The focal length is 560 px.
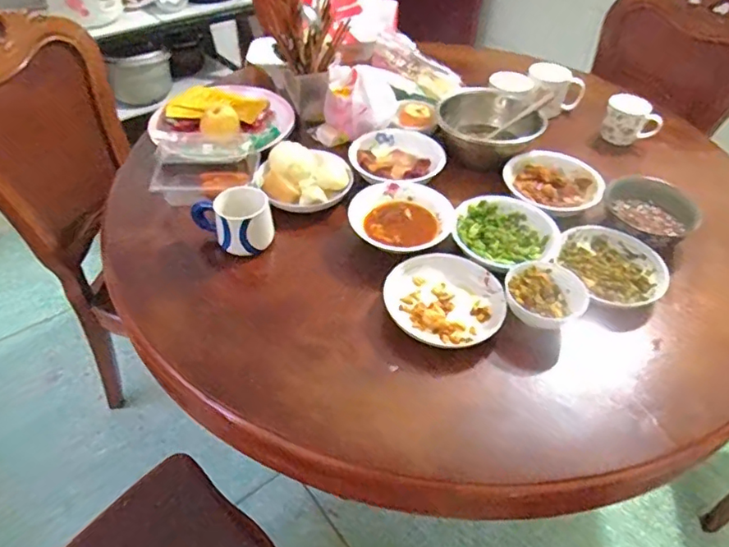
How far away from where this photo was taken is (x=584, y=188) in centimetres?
105.5

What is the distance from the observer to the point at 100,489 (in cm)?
140.5

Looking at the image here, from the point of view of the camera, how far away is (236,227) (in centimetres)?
88.0

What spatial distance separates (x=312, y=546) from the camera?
4.430ft

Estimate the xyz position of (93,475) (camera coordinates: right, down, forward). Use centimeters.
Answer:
(-69.0, 51.4, 142.2)

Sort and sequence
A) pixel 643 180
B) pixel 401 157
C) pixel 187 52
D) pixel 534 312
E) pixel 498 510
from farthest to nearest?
pixel 187 52 > pixel 401 157 > pixel 643 180 > pixel 534 312 > pixel 498 510

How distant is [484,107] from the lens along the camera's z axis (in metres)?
1.150

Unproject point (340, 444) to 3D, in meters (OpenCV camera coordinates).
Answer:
(-0.032, 0.229, 0.745)

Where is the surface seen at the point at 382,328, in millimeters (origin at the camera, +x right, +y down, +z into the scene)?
(27, 81, 824)

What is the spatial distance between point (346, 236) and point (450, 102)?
42.3 cm

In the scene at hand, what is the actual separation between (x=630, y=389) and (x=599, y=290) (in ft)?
0.537

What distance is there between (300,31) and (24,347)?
1.291 metres

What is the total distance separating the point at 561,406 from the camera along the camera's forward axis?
2.461 feet

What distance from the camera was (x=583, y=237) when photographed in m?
0.959

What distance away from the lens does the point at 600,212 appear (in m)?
1.022

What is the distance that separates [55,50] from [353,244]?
823mm

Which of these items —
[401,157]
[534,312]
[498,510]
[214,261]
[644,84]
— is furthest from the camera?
[644,84]

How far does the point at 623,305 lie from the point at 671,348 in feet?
0.302

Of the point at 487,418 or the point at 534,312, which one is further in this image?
the point at 534,312

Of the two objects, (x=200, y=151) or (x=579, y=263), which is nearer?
(x=579, y=263)

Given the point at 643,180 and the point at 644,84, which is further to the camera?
the point at 644,84

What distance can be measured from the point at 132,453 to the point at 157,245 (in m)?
0.781

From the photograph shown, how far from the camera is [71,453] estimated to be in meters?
1.473
